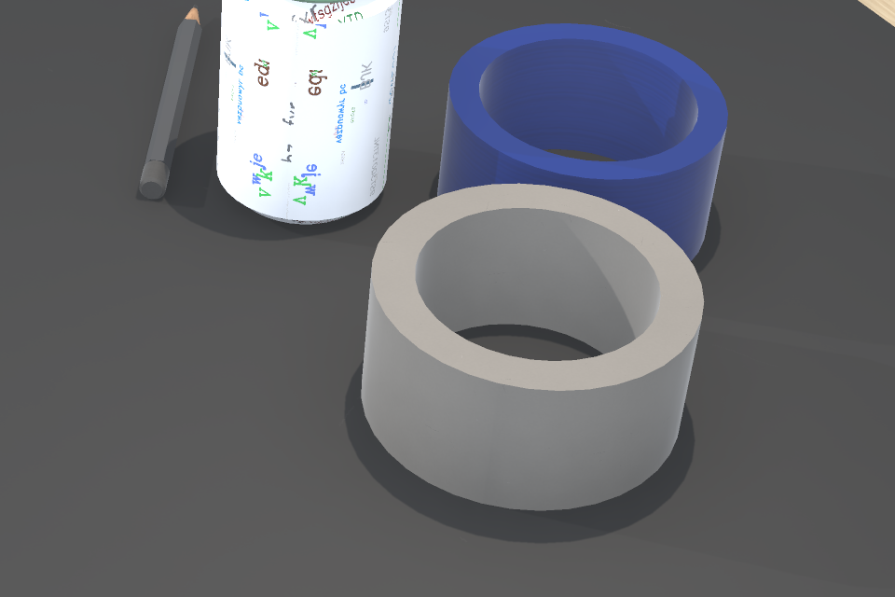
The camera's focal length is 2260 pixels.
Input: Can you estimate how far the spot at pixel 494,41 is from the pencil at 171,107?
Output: 12.1 cm
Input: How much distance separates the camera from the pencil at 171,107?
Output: 82.1 cm
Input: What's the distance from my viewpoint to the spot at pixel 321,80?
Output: 74.4 cm
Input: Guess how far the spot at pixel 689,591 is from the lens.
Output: 66.4 cm
